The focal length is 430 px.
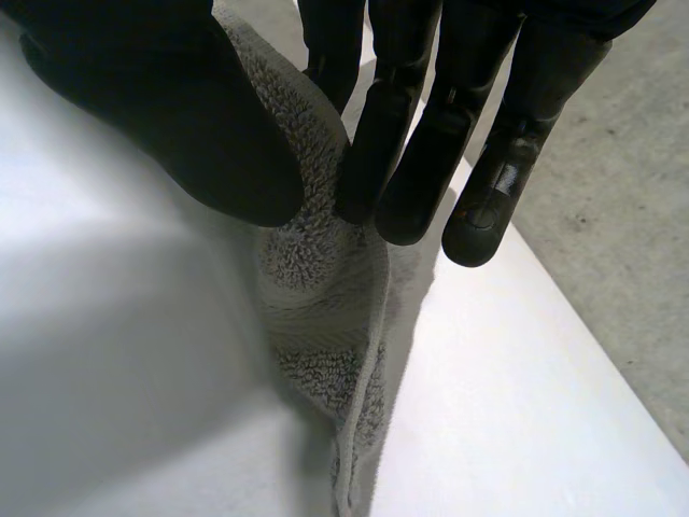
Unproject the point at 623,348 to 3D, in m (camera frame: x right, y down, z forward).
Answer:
(0.376, 0.124, 0.558)

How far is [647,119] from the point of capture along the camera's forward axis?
0.52 meters

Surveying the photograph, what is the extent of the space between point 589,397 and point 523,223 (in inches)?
9.90

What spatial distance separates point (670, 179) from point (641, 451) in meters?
0.33

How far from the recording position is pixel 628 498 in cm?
42.2

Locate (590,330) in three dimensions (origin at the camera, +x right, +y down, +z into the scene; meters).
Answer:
(0.344, 0.103, 0.579)

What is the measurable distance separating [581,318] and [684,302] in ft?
0.38

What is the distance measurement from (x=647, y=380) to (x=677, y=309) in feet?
0.33

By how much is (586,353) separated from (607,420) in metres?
0.09

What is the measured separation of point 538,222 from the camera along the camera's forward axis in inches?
23.86

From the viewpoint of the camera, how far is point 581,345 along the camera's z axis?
1.760ft

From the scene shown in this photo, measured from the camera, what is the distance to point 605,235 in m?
0.56

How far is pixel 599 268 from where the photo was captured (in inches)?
22.30

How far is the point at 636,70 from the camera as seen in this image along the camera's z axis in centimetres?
52.4

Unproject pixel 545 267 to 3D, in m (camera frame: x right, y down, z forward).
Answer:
(0.293, 0.018, 0.606)

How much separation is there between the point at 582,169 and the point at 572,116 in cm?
7.3

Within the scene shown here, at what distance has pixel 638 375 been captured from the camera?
21.63 inches

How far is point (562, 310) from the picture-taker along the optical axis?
554mm
